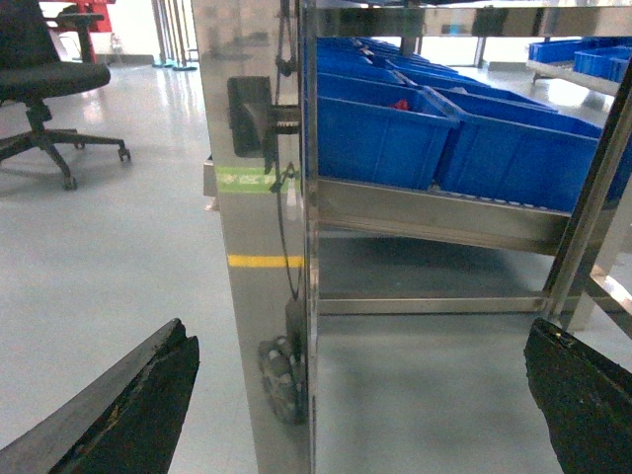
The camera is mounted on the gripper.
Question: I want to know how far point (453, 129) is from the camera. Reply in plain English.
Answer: Looking through the camera, point (453, 129) is about 834 millimetres away.

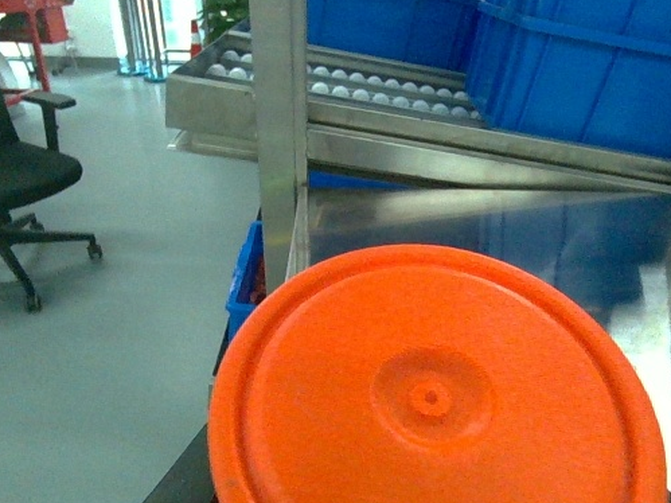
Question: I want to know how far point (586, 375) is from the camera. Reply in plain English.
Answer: Looking through the camera, point (586, 375) is about 64 millimetres away.

